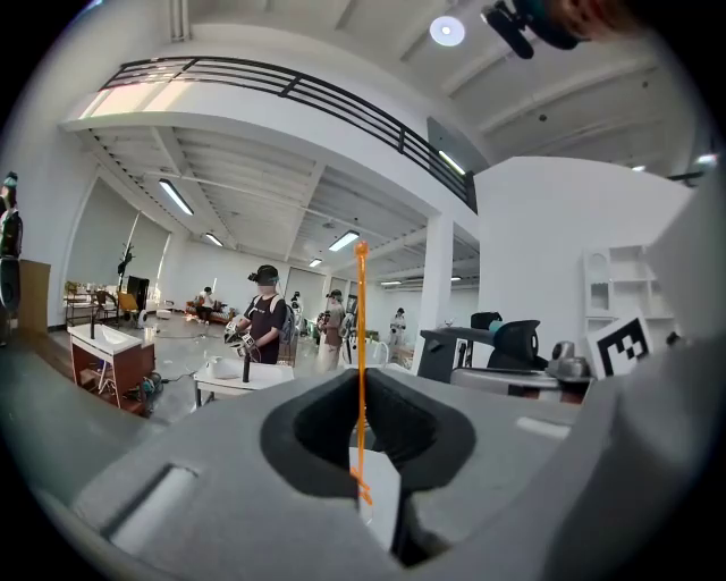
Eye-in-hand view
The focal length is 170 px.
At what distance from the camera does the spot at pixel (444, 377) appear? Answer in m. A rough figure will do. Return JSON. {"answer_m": 0.97}
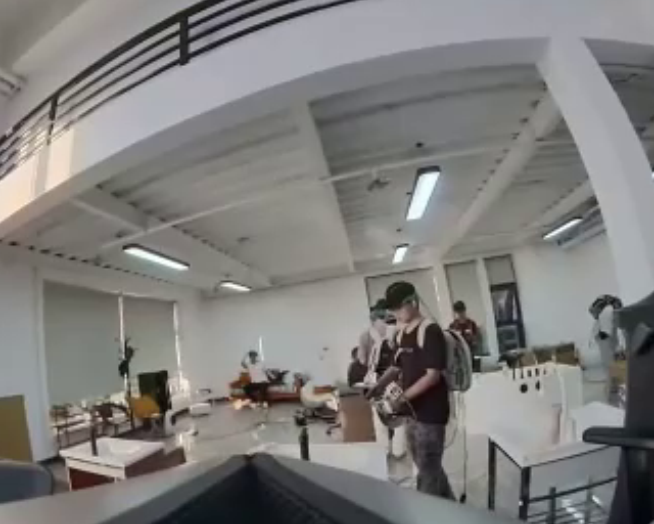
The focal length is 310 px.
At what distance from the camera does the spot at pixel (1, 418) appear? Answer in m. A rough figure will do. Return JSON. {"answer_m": 1.99}
